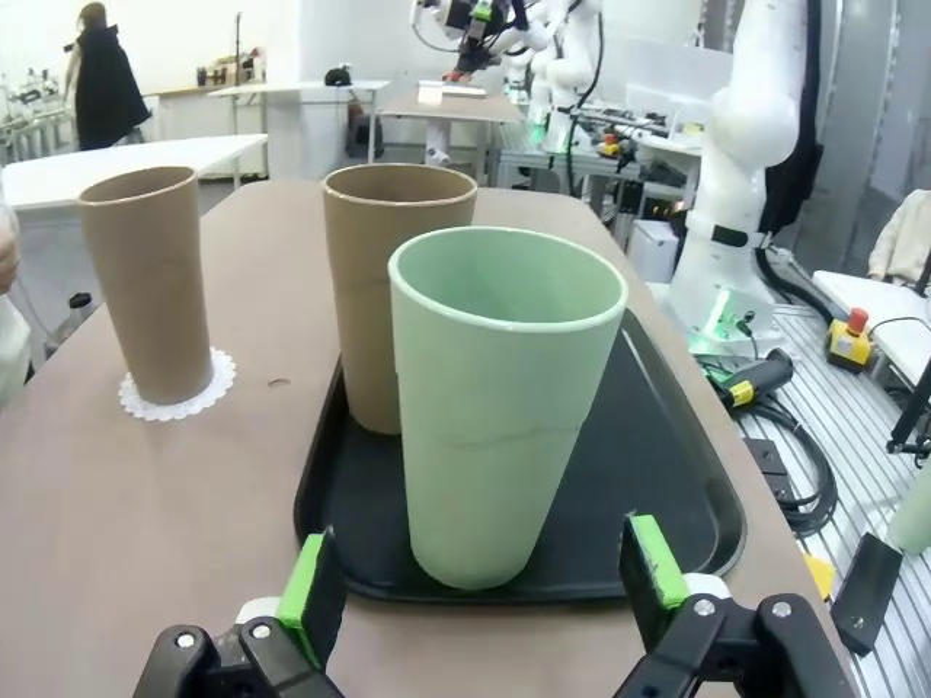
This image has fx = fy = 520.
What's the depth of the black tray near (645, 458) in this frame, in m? It's about 0.336m away.
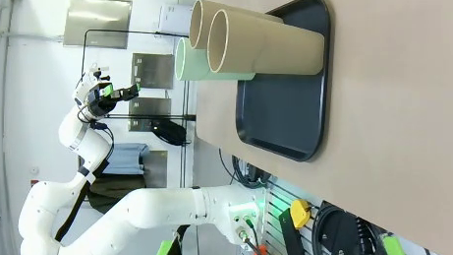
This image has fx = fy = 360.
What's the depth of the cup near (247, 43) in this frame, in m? It's about 0.440m away.
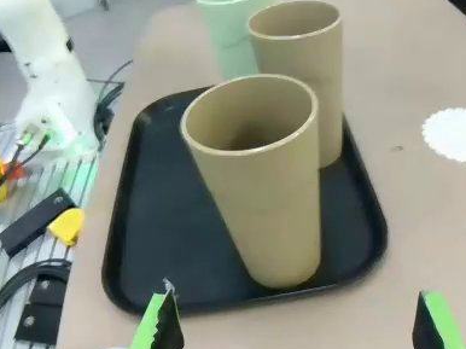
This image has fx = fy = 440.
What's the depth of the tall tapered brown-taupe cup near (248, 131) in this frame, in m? It's about 0.319m away.
